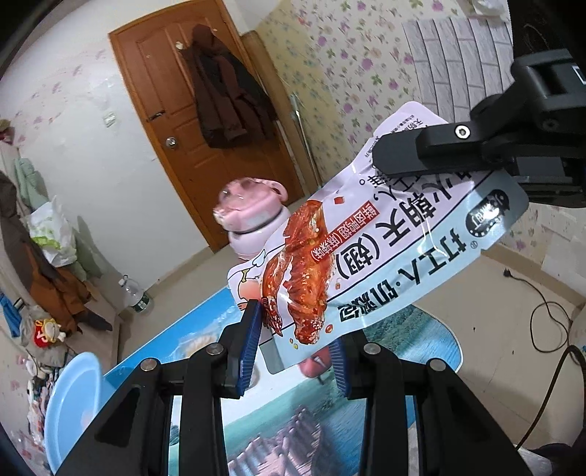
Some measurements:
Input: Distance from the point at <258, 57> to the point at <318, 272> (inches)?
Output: 67in
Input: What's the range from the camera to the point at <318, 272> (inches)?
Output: 4in
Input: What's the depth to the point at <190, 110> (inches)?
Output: 47in
